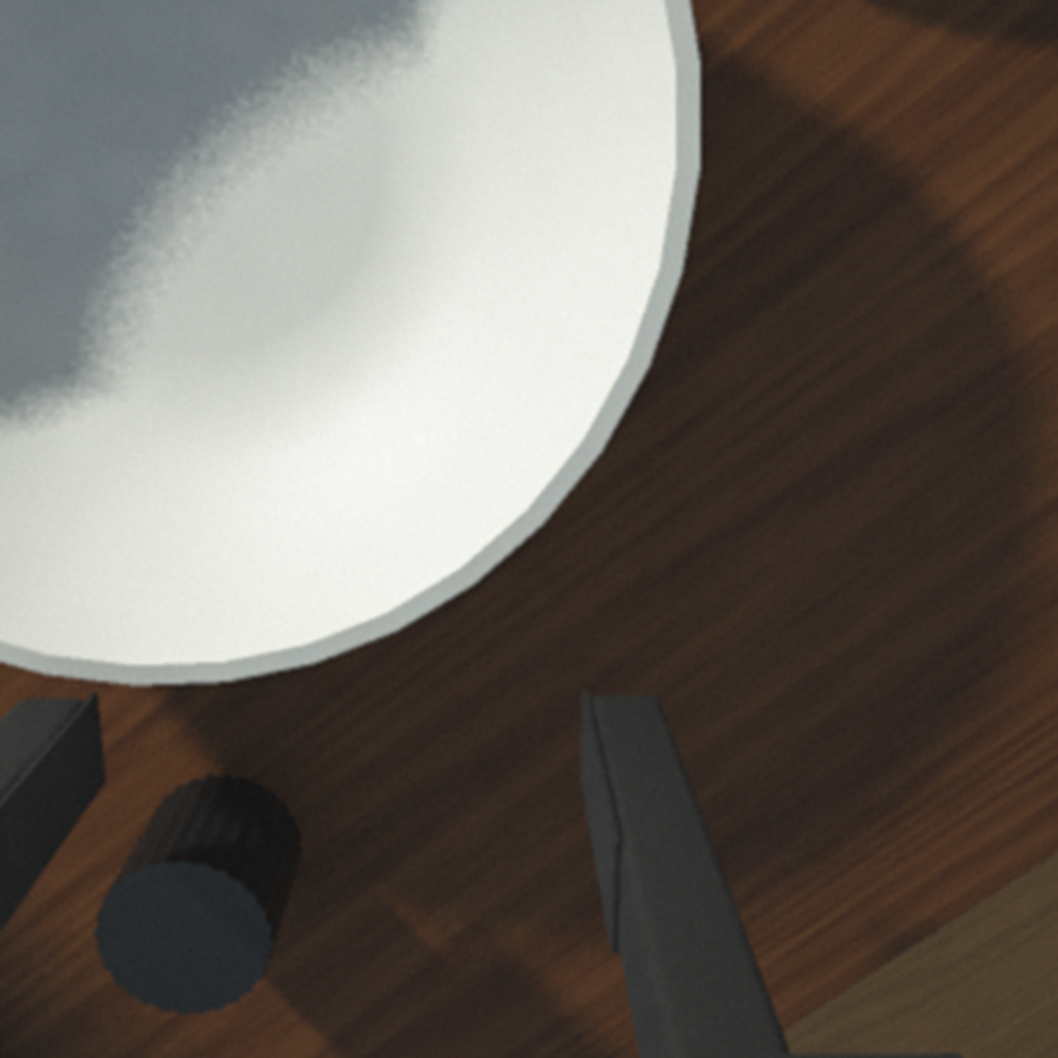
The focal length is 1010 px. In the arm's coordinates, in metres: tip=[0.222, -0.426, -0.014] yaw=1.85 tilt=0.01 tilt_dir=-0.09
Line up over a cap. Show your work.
Cap: at (202, 896)
Spot straight below the gripper: (368, 648)
Gap right in the picture: about -0.023 m
Gap up in the picture: about -0.031 m
Picture right, in the arm's axes = (cos(yaw), sin(yaw)) = (cos(1.85), sin(1.85)) = (-0.276, 0.961)
Picture up, in the arm's axes = (-sin(yaw), cos(yaw)) = (-0.961, -0.276)
Move = gap right * picture right + gap up * picture up = -0.023 * (-0.276, 0.961) + (-0.031) * (-0.961, -0.276) = (0.036, -0.014) m
New position = tip + move = (0.222, -0.426) + (0.036, -0.014) = (0.258, -0.440) m
Length of the move = sqrt(0.036^2 + (-0.014)^2) = 0.039 m
Already lined up (within 0.02 m)? 0.039 >= 0.02, so no
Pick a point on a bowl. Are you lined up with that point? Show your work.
Bowl: at (150, 204)
Spot straight below the gripper: (368, 648)
Gap right in the picture: about -0.030 m
Gap up in the picture: about 0.075 m
Picture right, in the arm's axes = (cos(yaw), sin(yaw)) = (cos(1.85), sin(1.85)) = (-0.276, 0.961)
Picture up, in the arm's axes = (-sin(yaw), cos(yaw)) = (-0.961, -0.276)
Move = gap right * picture right + gap up * picture up = -0.030 * (-0.276, 0.961) + 0.075 * (-0.961, -0.276) = (-0.064, -0.050) m
New position = tip + move = (0.222, -0.426) + (-0.064, -0.050) = (0.158, -0.476) m
Length of the move = sqrt((-0.064)^2 + (-0.050)^2) = 0.081 m
Lined up (within 0.02 m)? 0.081 >= 0.02, so no
